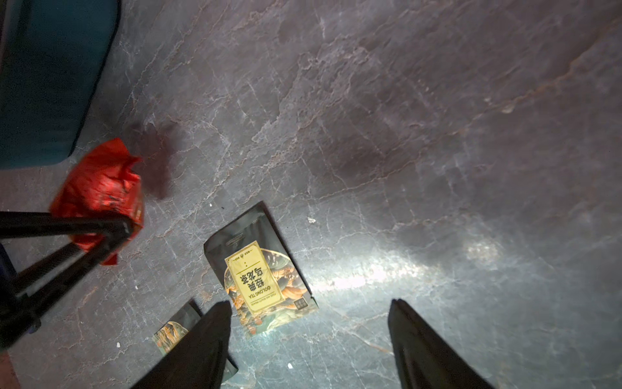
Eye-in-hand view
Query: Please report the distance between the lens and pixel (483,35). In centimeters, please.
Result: Estimated at 11.3 centimeters.
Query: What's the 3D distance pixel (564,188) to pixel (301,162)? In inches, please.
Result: Around 5.7 inches.
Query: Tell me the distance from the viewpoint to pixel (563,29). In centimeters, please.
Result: The depth is 10.3 centimeters.
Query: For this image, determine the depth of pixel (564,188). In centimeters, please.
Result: Estimated at 11.1 centimeters.
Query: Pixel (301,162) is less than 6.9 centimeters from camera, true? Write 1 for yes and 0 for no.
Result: 0
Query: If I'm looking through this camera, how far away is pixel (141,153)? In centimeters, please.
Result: I'd estimate 21.7 centimeters.
